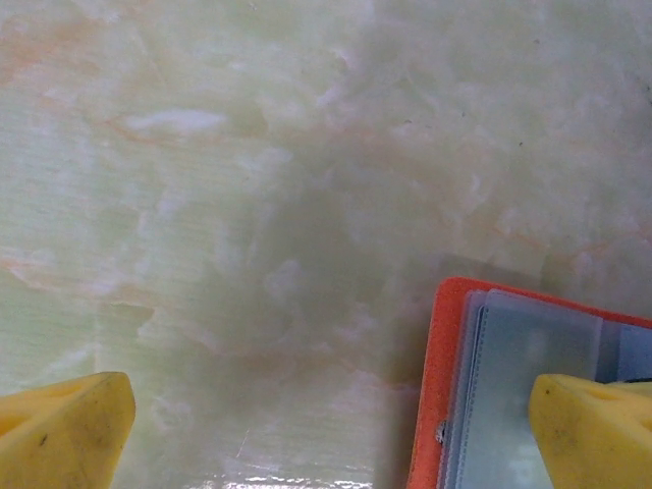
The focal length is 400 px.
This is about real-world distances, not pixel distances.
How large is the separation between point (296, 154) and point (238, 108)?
0.025m

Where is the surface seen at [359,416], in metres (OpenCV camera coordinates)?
(0.011, 0.059, 0.137)

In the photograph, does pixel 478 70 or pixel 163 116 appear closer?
pixel 163 116

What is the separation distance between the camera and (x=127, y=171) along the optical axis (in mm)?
125

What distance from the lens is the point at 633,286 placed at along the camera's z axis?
17.4 cm

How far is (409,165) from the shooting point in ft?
0.493

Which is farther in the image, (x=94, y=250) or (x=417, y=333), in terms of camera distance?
(x=417, y=333)

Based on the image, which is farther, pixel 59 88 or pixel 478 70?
pixel 478 70

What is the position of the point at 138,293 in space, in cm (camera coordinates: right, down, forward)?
(-5.8, 1.5, 12.3)

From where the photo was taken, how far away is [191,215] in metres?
0.129

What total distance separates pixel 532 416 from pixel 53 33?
17.2 cm

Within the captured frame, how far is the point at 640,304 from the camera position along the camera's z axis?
174mm

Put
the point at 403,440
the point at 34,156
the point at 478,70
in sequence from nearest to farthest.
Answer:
1. the point at 34,156
2. the point at 403,440
3. the point at 478,70

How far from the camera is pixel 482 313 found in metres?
0.132

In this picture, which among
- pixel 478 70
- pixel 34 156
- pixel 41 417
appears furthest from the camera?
pixel 478 70

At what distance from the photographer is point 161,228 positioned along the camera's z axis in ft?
0.414

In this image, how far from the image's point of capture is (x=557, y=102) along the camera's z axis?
172 mm

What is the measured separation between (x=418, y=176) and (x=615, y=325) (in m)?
0.101

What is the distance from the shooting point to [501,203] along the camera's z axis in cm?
16.0

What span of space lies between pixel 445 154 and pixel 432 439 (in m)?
0.103

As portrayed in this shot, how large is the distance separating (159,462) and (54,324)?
52 millimetres

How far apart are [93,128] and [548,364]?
169 millimetres

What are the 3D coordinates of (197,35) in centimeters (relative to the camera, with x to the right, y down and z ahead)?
(-4.4, -7.1, 13.4)
